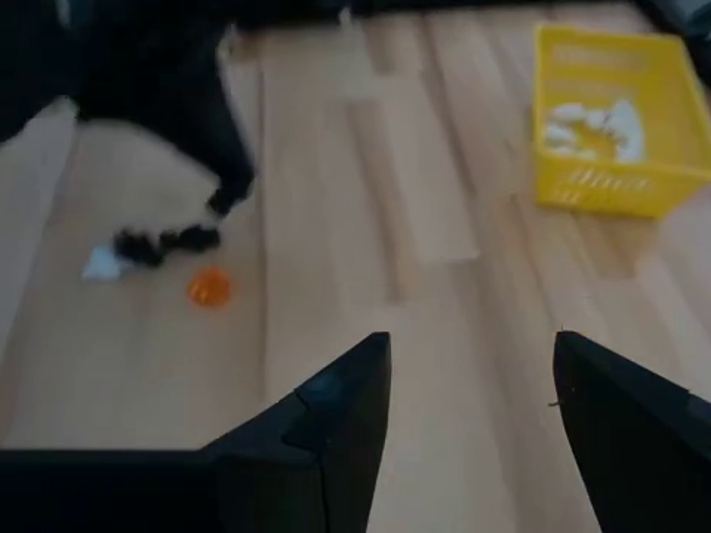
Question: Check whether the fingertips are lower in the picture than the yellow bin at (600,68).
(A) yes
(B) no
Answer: (A)

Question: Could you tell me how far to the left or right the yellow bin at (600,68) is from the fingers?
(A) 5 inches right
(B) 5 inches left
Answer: (A)

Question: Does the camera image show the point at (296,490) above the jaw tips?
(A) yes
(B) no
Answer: (B)

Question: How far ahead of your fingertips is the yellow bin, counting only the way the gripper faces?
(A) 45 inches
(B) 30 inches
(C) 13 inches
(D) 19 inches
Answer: (C)

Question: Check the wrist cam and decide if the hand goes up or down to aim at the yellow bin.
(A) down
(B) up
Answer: (B)

